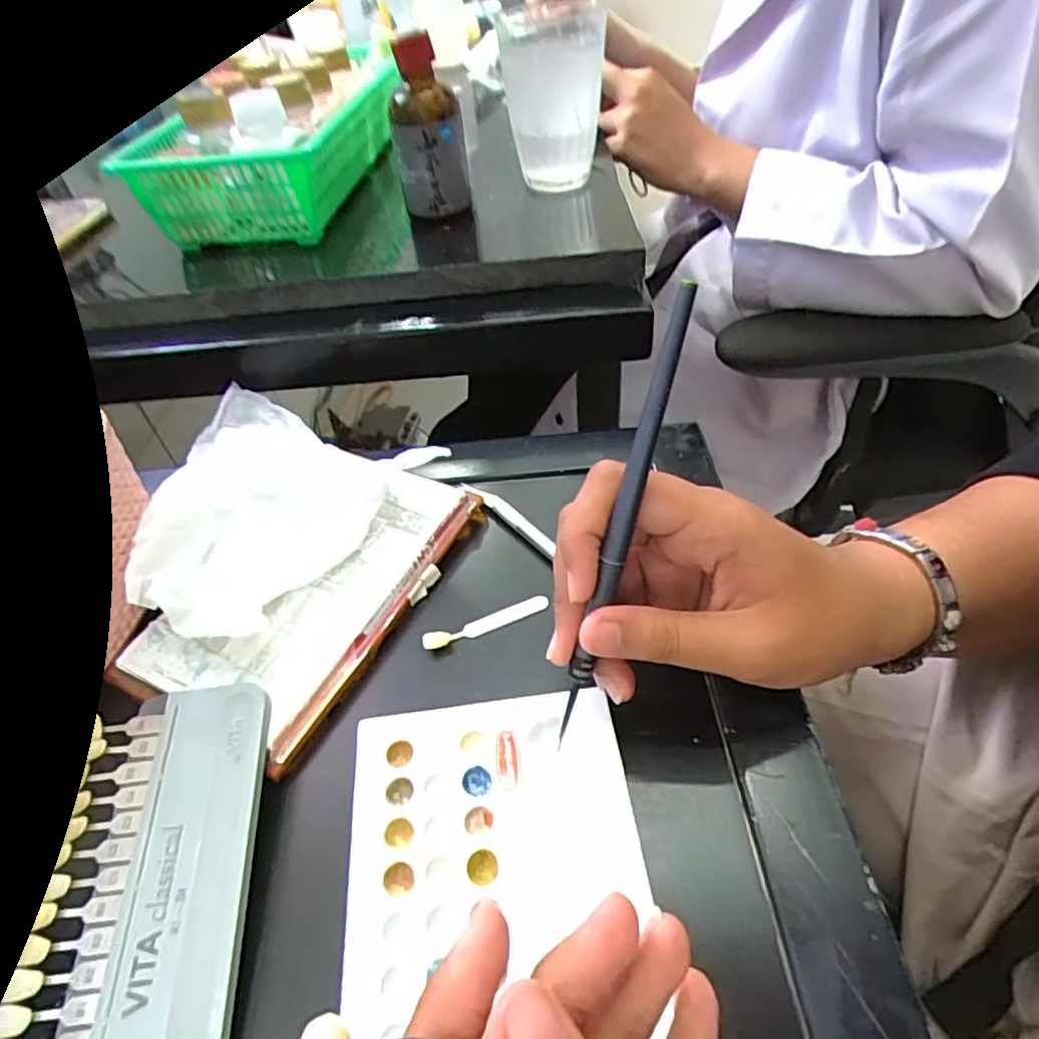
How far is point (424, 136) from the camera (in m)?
0.36
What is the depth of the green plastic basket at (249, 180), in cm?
42.4
